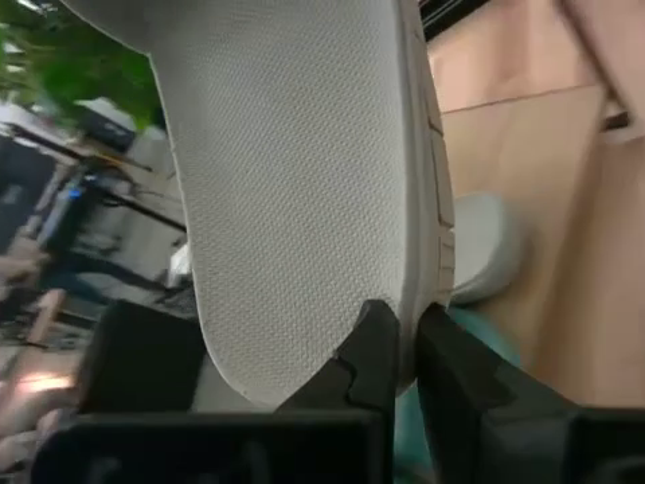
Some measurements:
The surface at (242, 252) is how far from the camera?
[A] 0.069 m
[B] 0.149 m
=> B
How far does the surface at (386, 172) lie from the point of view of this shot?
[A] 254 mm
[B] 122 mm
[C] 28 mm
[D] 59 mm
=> B
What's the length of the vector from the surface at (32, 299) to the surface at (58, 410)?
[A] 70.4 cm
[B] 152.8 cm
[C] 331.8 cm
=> A
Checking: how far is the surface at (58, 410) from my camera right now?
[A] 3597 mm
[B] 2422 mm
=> B
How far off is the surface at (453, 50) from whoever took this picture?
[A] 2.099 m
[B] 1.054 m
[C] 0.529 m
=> C
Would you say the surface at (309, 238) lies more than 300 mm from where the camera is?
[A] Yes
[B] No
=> B
